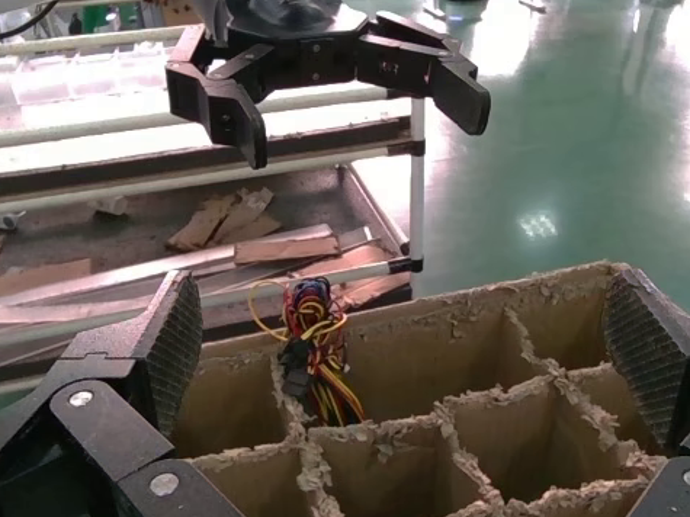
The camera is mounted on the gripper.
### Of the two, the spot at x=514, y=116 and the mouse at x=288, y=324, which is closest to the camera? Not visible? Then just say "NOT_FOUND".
NOT_FOUND

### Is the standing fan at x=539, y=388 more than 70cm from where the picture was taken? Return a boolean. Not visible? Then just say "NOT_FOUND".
NOT_FOUND

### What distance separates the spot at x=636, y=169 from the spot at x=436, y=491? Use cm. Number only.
285

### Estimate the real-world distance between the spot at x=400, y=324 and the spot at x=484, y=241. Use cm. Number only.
202

